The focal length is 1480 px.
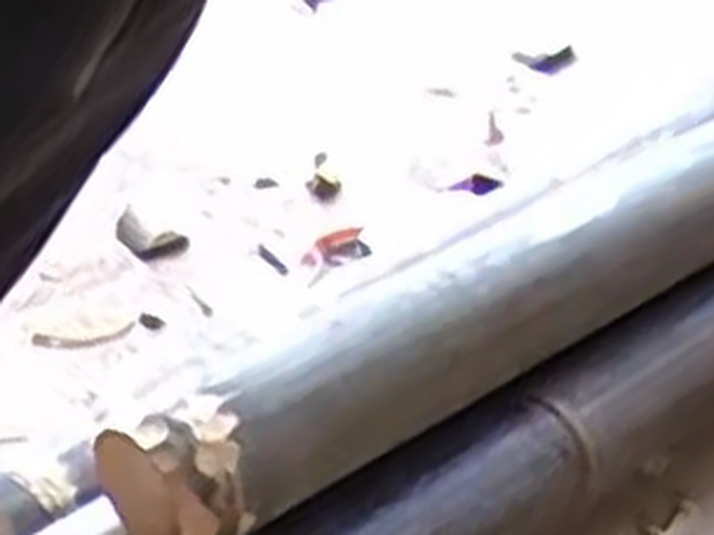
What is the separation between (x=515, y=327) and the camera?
0.629 m

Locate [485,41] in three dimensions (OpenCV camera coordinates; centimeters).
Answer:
(9.5, -16.5, 109.2)

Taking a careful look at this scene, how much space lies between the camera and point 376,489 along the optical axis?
589 mm

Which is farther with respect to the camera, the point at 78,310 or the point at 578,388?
the point at 78,310

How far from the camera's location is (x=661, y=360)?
688 mm

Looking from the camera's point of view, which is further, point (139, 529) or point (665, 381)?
point (665, 381)

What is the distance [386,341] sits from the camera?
58.8 cm

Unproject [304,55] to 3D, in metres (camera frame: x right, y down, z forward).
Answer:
(-0.037, -0.153, 1.095)

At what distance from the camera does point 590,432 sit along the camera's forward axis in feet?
2.093

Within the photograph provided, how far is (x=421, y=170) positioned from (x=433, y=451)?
1.173ft

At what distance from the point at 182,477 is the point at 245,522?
3.3 cm

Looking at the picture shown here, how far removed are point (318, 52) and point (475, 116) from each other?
15.9 cm

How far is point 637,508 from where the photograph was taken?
68.0cm

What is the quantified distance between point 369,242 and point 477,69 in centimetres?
23.3

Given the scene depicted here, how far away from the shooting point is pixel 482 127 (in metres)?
0.976

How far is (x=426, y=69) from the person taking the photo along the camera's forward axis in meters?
1.038

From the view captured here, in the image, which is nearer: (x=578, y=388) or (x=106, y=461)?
(x=106, y=461)

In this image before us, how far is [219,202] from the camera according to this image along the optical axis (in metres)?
0.914

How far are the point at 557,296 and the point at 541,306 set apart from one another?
0.011m

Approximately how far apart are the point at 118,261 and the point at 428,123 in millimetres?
233

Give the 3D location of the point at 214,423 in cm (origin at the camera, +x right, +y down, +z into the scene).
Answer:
(-5.1, 5.6, 53.5)

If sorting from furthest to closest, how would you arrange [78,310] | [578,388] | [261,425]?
[78,310] → [578,388] → [261,425]

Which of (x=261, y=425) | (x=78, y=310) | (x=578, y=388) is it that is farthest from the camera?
(x=78, y=310)
